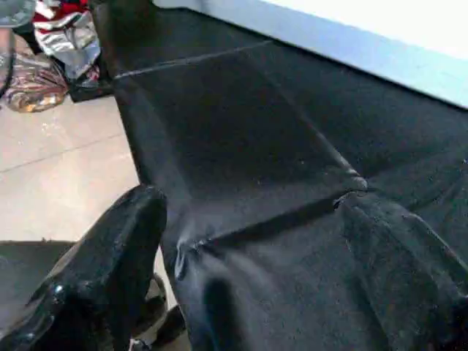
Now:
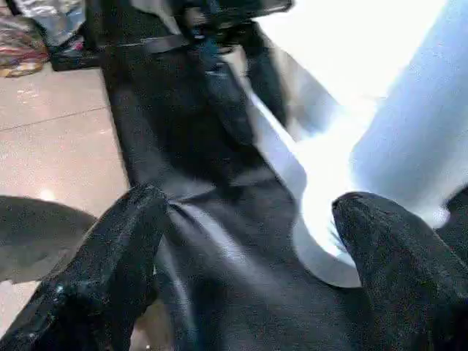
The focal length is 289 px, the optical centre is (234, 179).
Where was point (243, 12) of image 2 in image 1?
moved
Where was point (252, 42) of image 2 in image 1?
moved
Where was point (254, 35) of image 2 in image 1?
moved
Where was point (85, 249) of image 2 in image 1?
on the gripper
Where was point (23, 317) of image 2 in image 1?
on the gripper
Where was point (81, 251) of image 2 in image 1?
on the gripper
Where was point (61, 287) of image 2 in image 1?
on the gripper
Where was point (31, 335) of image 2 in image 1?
on the gripper
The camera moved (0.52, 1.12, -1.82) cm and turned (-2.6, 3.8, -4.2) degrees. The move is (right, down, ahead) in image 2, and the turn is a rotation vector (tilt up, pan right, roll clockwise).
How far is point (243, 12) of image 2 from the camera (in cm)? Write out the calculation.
In image 1: it moved, so can't triangulate
Depth: about 17.5 cm
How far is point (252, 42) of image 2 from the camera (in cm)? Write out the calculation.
In image 1: it moved, so can't triangulate
Depth: about 18.8 cm
